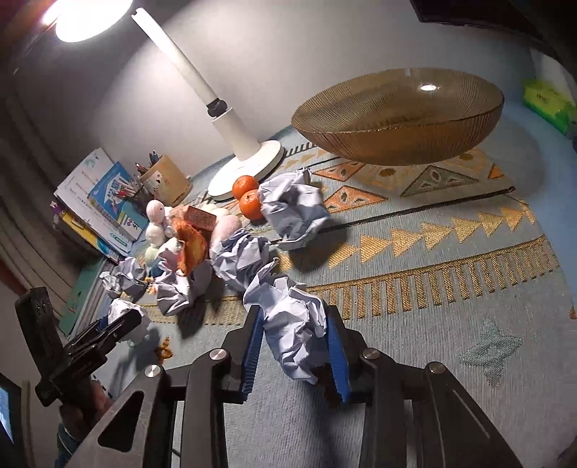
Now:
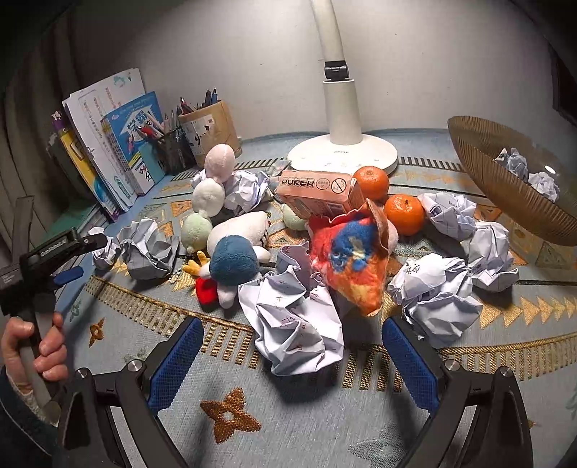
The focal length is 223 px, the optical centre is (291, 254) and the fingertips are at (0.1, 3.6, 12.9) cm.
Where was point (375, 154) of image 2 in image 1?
[260, 160]
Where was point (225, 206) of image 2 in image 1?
[166, 236]
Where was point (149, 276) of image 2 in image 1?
[137, 291]
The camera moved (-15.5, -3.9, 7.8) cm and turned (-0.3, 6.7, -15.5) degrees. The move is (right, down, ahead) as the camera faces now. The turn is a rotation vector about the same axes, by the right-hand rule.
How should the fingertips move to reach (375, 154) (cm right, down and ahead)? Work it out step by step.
Match in image 1: (260, 160)
Lens distortion: too large to triangulate
Depth by eye ≈ 26.0 cm
Right of the camera ≈ 11.3 cm
Down from the camera ≈ -13.4 cm
From the fingertips = (right, down, depth) - fingertips = (11.3, -13.4, 26.0) - (0.1, 3.6, 12.9) = (11.2, -17.0, 13.1) cm
Between the fingers? no
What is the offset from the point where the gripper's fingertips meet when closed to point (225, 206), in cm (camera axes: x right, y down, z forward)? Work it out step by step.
Match in image 1: (166, 236)
Lens distortion: too large to triangulate
Depth by eye ≈ 21.4 cm
Right of the camera ≈ -6.7 cm
Down from the camera ≈ -4.9 cm
From the fingertips = (right, down, depth) - fingertips = (-6.7, -4.9, 21.4) - (0.1, 3.6, 12.9) = (-6.8, -8.5, 8.5) cm
Between the fingers? no
